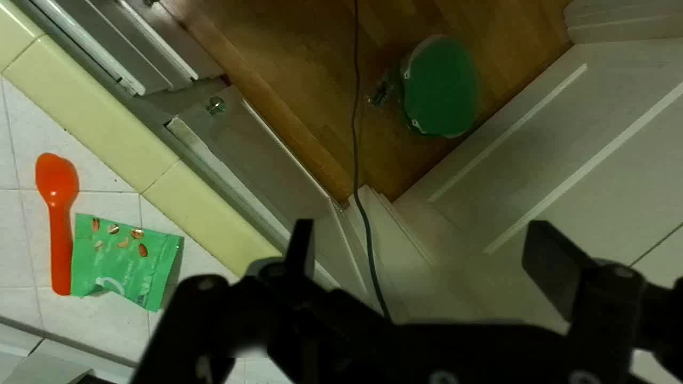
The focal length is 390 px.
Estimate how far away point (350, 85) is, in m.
1.17
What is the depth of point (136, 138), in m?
0.38
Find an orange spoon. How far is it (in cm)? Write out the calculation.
Location: (59, 230)
Endpoints: (57, 154), (57, 293)
Size in the image = 293 - 154 = 139 px
True size ≈ 15.0 cm
Distance from the camera = focal length × true size / size in the image = 390 × 15.0 / 139 = 42.1 cm
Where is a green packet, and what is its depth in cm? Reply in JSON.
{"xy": [125, 261], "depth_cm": 39.9}
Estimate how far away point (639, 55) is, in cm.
85.3
